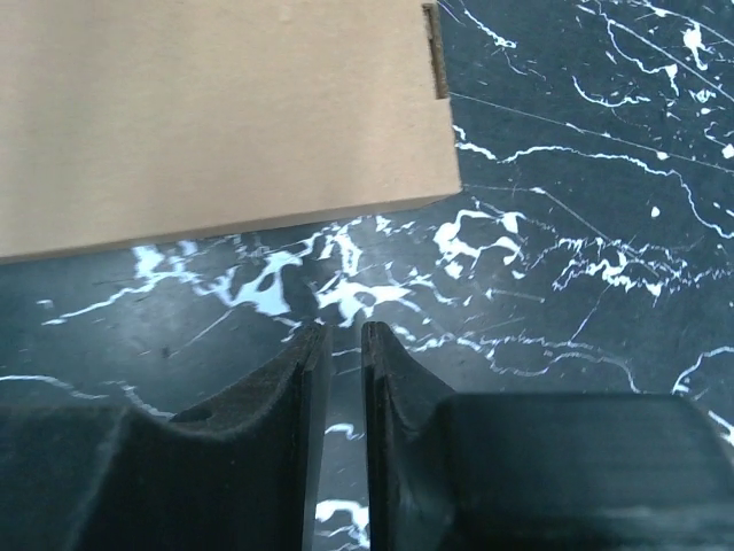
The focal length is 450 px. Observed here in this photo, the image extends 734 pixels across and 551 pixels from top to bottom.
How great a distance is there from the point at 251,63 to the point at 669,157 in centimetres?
19.6

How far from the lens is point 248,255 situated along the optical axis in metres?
0.189

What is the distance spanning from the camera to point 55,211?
0.427 ft

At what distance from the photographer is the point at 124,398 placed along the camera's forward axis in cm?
18.6

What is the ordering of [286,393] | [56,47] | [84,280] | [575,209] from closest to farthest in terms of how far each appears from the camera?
[286,393] < [56,47] < [84,280] < [575,209]

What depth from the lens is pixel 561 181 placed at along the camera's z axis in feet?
0.678

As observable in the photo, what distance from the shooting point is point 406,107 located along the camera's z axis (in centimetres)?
14.1

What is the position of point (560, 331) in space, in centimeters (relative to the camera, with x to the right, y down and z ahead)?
(9.0, 2.4, 21.1)

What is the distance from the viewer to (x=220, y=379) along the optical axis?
0.191 metres

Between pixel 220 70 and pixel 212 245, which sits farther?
pixel 212 245

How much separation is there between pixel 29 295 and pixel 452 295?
0.175 m

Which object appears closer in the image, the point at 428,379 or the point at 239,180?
the point at 428,379

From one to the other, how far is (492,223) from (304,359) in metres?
0.128

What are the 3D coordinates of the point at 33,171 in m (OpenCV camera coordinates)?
(-0.096, -0.031, 0.129)

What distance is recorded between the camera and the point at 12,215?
0.422ft

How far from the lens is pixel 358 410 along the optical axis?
0.657 feet

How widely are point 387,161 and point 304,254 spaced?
66 millimetres

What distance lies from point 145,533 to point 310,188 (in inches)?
4.51

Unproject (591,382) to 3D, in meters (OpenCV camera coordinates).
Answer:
(0.107, 0.049, 0.215)

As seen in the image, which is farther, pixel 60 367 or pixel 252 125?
pixel 60 367

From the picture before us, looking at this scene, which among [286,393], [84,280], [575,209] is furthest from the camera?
[575,209]

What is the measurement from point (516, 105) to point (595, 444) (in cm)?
19.6

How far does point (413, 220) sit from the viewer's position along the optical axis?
0.198 metres
